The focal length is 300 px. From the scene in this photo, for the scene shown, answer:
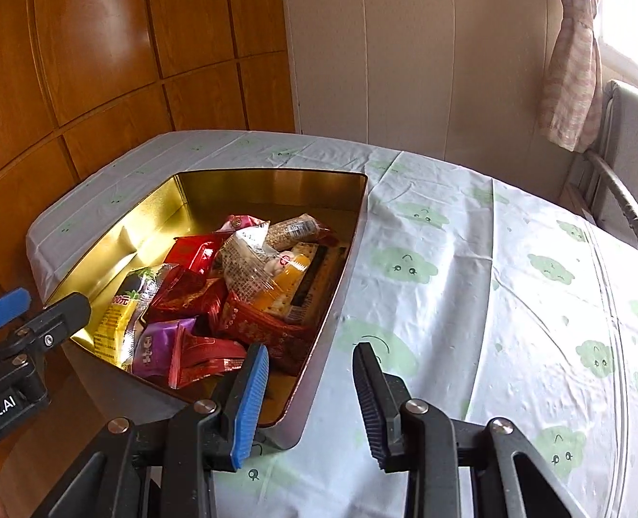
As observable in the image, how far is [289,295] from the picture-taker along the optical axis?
0.753 ft

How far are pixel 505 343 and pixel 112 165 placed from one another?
88.3 cm

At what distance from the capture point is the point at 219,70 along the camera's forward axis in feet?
3.06

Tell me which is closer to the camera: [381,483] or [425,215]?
[381,483]

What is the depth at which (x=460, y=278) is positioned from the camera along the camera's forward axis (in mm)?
263

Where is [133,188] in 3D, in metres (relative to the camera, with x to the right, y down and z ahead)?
(-0.356, -0.140, 0.476)

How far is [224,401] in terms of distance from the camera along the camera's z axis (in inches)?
3.04

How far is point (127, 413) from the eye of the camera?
6.92 inches

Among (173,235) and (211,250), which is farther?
(173,235)

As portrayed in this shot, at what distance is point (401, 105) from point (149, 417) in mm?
1397

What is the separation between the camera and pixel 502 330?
0.705 feet

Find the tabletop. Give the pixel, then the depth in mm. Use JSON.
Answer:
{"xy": [507, 273], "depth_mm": 264}

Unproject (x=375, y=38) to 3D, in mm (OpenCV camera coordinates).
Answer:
(257, -976, 1014)

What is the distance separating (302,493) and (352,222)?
27.2 centimetres

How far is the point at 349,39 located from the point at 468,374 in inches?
55.12

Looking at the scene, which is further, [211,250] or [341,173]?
[341,173]

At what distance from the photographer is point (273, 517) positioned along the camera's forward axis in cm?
12.5

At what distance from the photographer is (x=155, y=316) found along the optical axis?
222 millimetres
